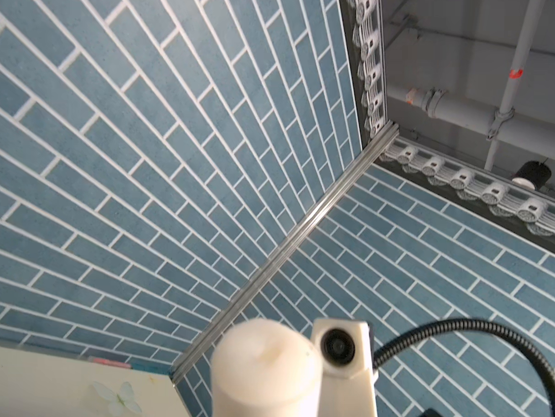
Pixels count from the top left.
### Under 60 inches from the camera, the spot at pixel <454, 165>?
yes

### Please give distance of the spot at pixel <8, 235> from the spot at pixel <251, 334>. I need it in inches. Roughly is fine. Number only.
21

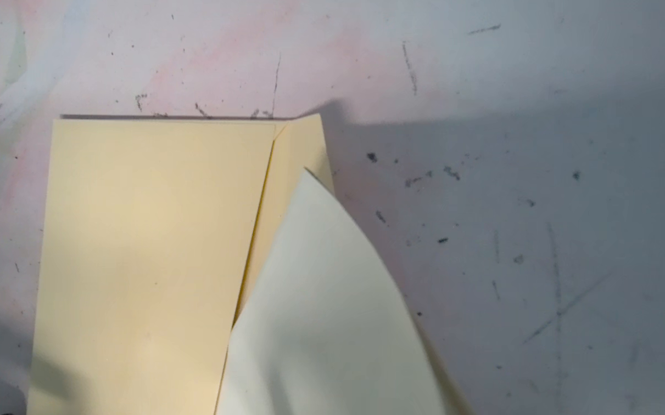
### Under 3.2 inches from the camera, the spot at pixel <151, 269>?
no

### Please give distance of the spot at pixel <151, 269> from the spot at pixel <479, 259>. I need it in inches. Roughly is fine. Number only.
5

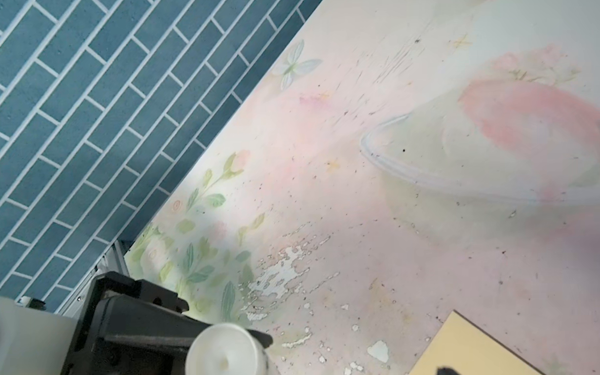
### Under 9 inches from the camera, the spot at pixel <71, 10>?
no

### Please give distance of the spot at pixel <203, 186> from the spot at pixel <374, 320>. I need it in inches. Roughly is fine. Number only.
15

